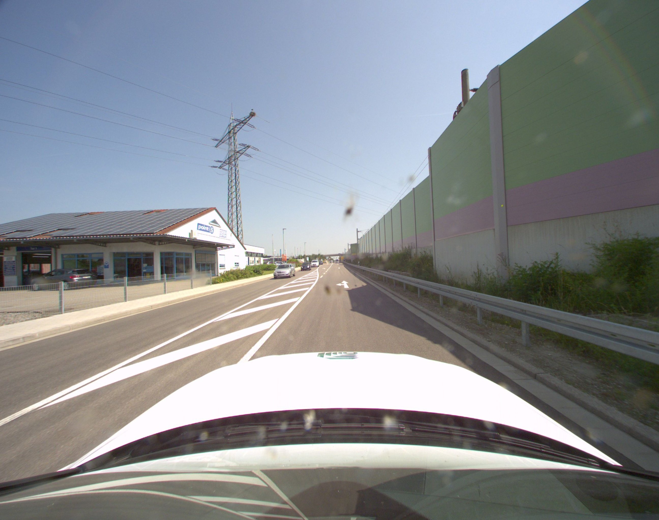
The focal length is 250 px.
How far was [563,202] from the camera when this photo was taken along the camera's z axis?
5.78 m

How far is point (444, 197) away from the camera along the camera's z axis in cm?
1074

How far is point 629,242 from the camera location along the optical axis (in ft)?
14.4

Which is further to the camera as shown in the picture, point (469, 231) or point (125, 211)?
point (125, 211)

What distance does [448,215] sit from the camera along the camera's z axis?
34.0 feet

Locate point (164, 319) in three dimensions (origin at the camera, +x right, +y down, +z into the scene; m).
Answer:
(-5.11, 1.81, 7.44)

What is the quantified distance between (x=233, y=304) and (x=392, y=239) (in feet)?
65.1

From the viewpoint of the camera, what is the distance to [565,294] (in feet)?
16.7

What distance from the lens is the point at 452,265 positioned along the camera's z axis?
10205 mm

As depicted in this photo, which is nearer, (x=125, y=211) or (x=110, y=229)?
(x=110, y=229)

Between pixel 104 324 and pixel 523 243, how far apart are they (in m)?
12.1

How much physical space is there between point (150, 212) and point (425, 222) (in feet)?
106

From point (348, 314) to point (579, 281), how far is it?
496 cm

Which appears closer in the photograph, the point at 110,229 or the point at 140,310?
the point at 140,310

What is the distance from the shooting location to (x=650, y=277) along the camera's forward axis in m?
3.73

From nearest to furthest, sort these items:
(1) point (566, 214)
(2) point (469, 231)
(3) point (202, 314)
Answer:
(1) point (566, 214) < (3) point (202, 314) < (2) point (469, 231)

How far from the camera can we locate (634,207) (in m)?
4.81

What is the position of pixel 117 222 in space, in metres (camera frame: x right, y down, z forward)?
(-22.63, -3.74, 25.81)

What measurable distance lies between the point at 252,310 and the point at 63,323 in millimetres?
5197

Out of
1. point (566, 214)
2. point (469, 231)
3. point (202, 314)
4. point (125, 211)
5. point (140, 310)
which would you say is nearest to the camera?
point (566, 214)

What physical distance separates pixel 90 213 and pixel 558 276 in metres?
45.1

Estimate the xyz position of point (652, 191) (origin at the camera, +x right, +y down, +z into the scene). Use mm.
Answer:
(5928, -1231, 4586)

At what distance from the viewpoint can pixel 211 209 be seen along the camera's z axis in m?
30.9
